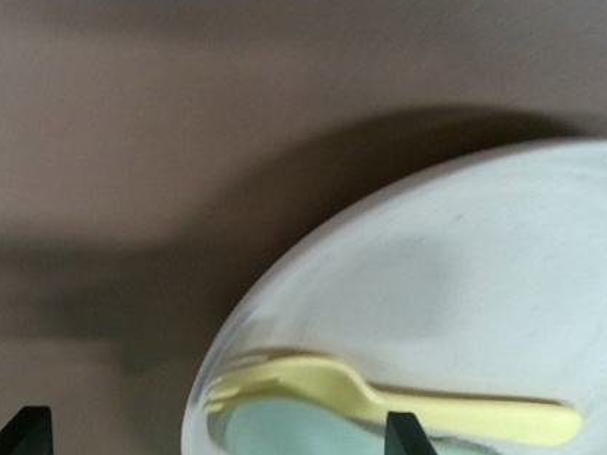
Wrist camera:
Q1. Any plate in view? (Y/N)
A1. Y

